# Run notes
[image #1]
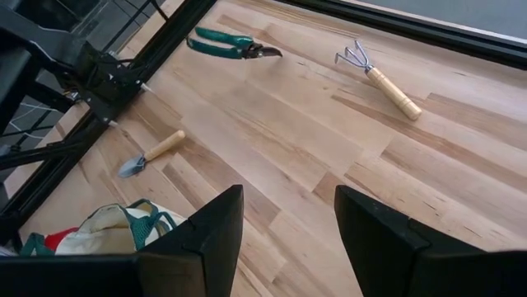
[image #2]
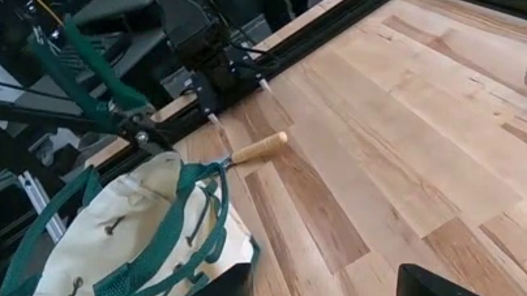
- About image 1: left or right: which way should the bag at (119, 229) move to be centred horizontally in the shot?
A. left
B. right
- B
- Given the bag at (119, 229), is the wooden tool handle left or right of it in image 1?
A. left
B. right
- B
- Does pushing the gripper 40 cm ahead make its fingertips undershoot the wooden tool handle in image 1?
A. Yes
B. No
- B
